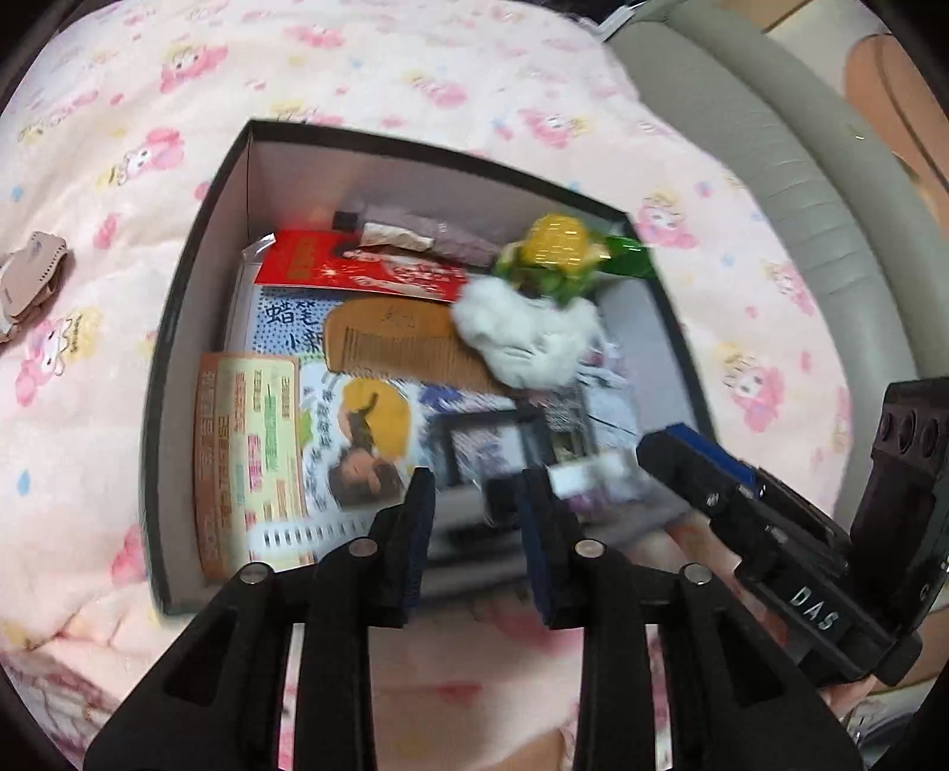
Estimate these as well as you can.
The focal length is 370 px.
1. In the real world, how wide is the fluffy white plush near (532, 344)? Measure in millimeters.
49 mm.
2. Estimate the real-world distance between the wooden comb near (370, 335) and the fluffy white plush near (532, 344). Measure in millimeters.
86 mm.
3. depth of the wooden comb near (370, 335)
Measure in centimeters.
19.0 cm.
